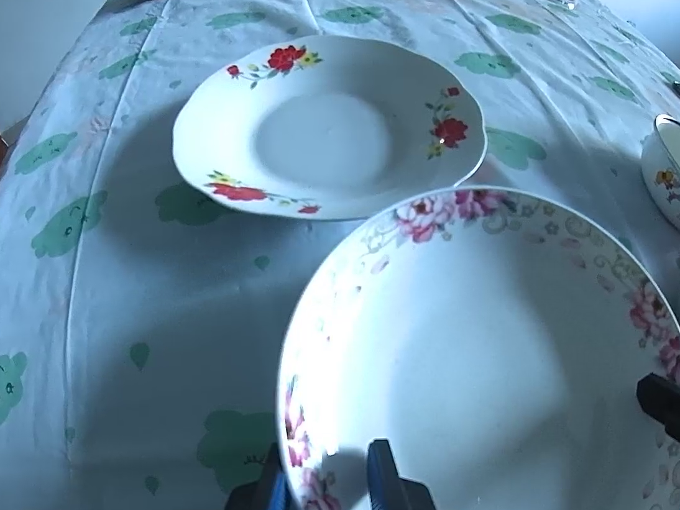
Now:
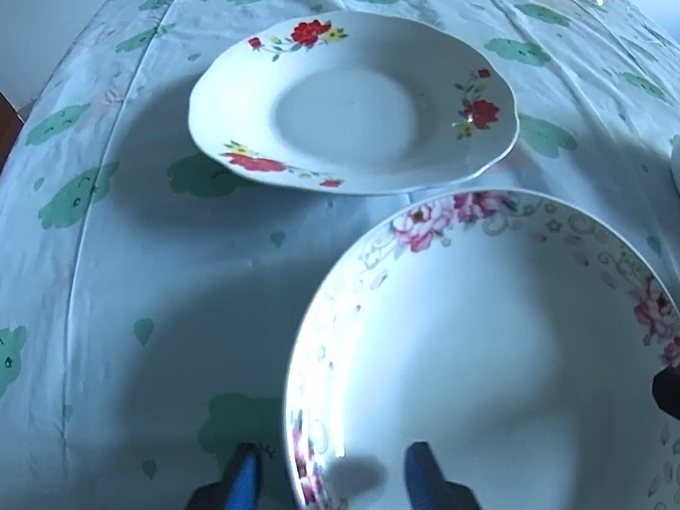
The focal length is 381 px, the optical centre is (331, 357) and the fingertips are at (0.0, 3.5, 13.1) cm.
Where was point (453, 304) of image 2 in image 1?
[447, 303]
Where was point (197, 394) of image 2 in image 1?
[193, 412]
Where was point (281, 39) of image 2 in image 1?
[258, 66]
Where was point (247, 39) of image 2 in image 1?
[226, 67]
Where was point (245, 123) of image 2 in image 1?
[226, 152]
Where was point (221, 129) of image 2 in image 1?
[204, 158]
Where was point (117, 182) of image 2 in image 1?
[106, 212]
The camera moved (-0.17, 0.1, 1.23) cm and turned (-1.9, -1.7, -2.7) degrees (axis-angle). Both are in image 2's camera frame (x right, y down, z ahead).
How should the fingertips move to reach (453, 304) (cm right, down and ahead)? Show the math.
Same point in image 1: (447, 303)
Lens distortion: too large to triangulate
Depth ≈ 14.8 cm
Right of the camera ≈ 4.9 cm
Down from the camera ≈ -2.1 cm
Offset = (right, down, depth) - fingertips = (4.9, -2.1, 14.8) - (0.0, 3.5, 13.1) = (4.9, -5.6, 1.7) cm
If I closed now, would that point be between the fingertips? no
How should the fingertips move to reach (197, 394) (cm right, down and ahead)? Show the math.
Same point in image 1: (193, 412)
Lens distortion: small
With the camera's turn undone = (193, 412) rotated by (1.9, 1.7, 2.7) degrees = (204, 392)
Shift in x = 204 - 197 = 7 px, too small to triangulate
Depth ≈ 15.7 cm
Right of the camera ≈ -5.8 cm
Down from the camera ≈ 1.6 cm
Offset = (right, down, depth) - fingertips = (-5.8, 1.6, 15.7) - (0.0, 3.5, 13.1) = (-5.8, -1.9, 2.6) cm
If I closed now, would that point be between the fingertips? no
